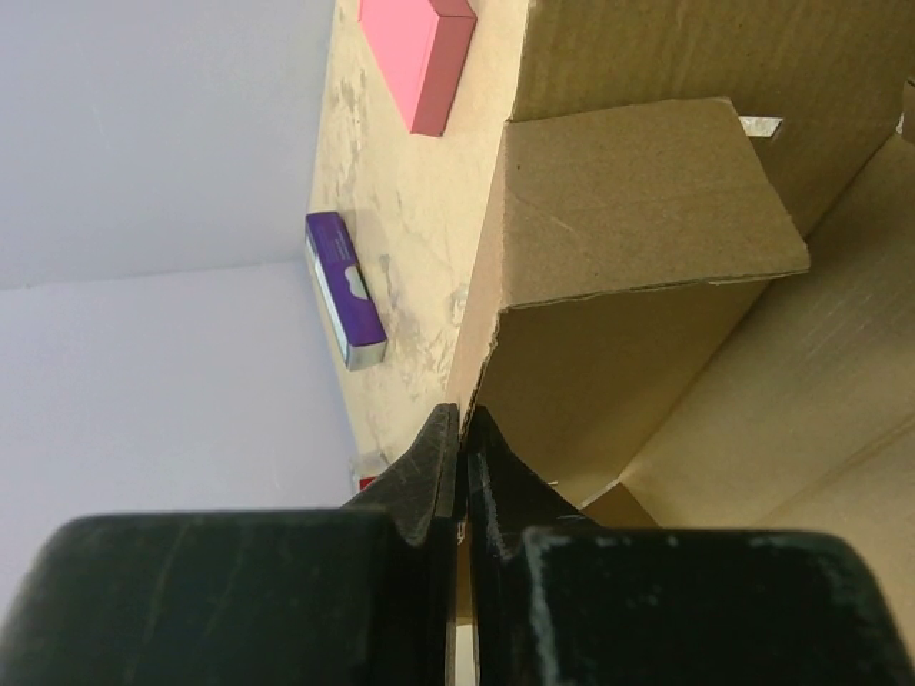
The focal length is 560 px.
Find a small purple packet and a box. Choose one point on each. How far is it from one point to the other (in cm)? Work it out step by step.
Small purple packet: pixel (360, 336), depth ~ 57.9 cm
Box: pixel (418, 39), depth ~ 33.4 cm
Gap in the image plane ~ 18.9 cm
Depth gap = 57.9 - 33.4 = 24.5 cm
Total distance = sqrt(gap in the image plane**2 + depth gap**2) = sqrt(18.9**2 + 24.5**2) = 30.9 cm
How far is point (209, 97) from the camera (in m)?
0.603
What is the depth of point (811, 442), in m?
0.177
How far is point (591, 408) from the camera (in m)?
0.191
